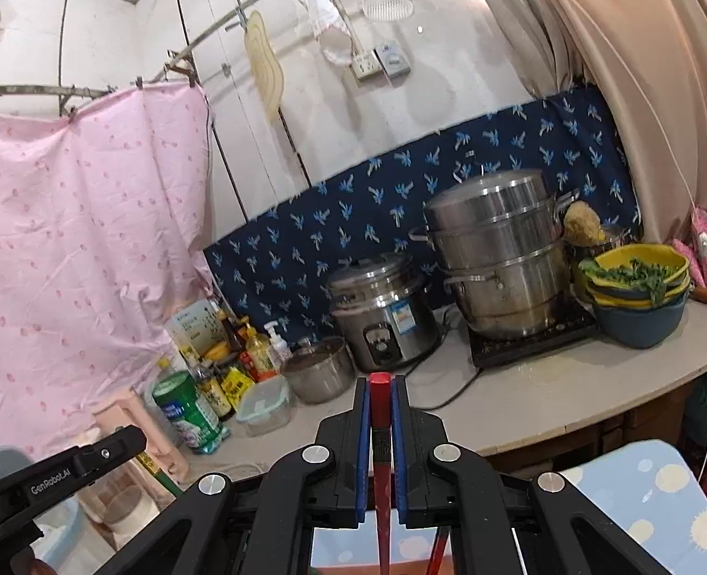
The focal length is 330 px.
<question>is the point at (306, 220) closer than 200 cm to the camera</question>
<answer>Yep.</answer>
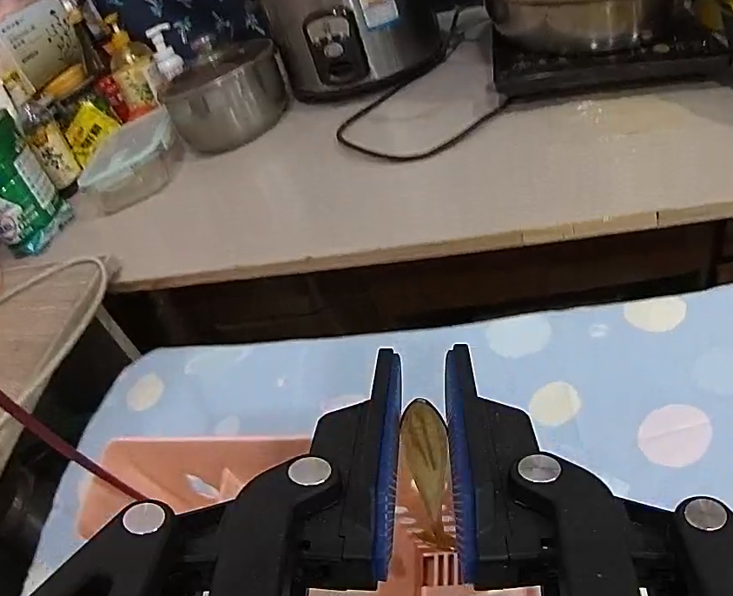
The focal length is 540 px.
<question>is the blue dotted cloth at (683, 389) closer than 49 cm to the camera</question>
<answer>Yep.</answer>
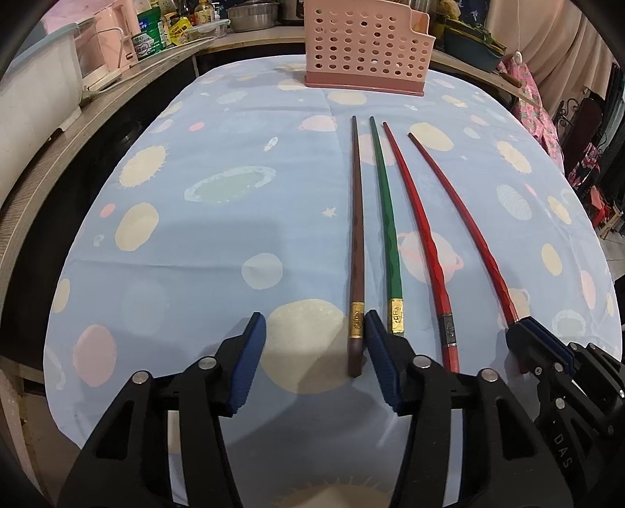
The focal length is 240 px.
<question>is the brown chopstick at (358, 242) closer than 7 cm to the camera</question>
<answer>Nope.</answer>
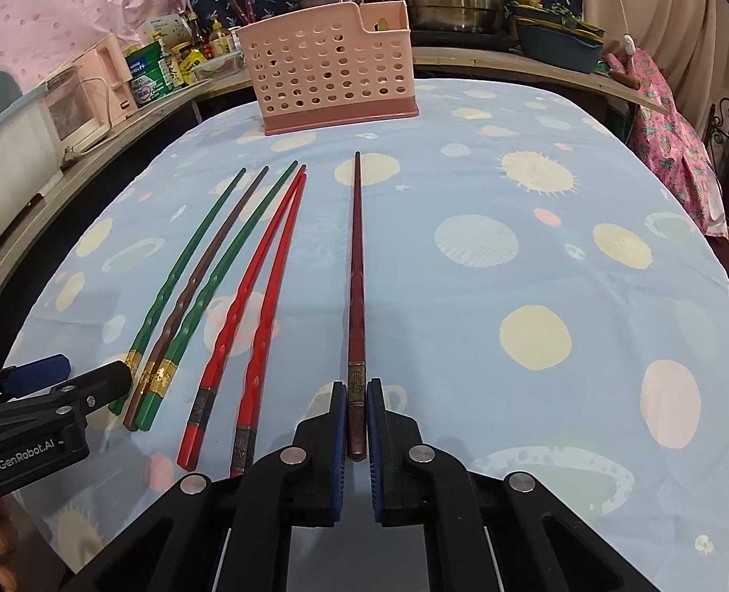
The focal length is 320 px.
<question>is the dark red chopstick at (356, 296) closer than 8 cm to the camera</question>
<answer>Nope.</answer>
